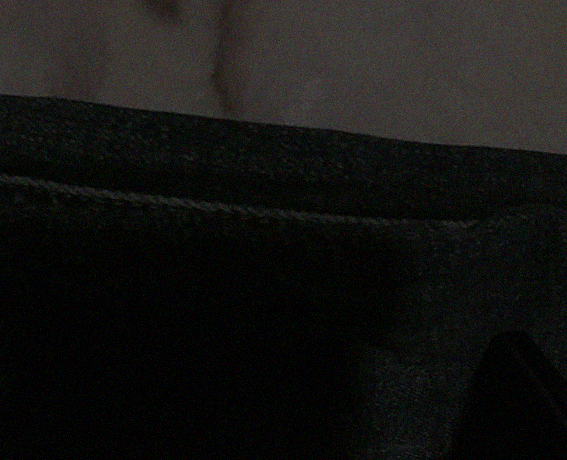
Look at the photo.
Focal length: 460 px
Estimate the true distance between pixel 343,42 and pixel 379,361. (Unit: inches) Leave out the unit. 2.7
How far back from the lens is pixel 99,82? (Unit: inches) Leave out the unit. 3.5
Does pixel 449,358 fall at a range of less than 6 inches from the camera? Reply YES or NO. YES
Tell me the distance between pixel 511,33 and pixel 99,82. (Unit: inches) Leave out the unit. 3.6
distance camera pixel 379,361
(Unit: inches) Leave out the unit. 3.8
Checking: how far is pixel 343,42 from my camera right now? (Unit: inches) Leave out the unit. 3.4
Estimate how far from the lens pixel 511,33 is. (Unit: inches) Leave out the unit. 3.4
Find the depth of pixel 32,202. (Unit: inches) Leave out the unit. 3.4
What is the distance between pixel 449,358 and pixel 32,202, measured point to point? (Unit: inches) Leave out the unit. 3.8
